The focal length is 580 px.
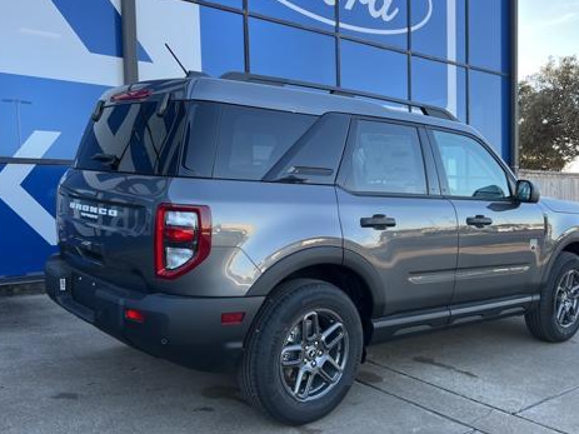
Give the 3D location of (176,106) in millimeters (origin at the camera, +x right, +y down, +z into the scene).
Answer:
(-611, -598, 3238)

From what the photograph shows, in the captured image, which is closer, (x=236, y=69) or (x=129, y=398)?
(x=129, y=398)

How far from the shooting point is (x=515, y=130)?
14.0 m

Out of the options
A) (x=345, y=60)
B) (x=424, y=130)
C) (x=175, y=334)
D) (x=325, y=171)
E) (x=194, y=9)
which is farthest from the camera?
(x=345, y=60)

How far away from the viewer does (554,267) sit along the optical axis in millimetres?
5062

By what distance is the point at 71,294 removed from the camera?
3.75m

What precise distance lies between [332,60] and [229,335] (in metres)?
8.15

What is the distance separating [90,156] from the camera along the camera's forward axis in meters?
3.86

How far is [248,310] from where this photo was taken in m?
3.11

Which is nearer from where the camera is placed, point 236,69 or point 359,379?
point 359,379

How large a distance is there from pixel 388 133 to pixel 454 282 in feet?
3.86

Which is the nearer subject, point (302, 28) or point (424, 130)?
point (424, 130)

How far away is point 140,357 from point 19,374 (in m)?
0.85

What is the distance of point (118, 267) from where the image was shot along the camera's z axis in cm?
330

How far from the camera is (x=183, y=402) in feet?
12.1

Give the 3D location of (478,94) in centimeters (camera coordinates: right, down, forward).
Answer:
(436, -283, 1333)

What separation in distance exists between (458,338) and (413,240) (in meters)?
2.02

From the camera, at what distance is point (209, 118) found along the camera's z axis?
10.4 feet

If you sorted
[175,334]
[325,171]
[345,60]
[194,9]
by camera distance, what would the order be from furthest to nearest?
[345,60]
[194,9]
[325,171]
[175,334]

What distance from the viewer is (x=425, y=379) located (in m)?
4.25

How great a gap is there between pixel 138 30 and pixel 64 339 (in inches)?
183

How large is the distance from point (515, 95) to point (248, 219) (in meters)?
12.6

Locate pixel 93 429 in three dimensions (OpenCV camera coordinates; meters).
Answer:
(-1.10, 1.19, 3.29)
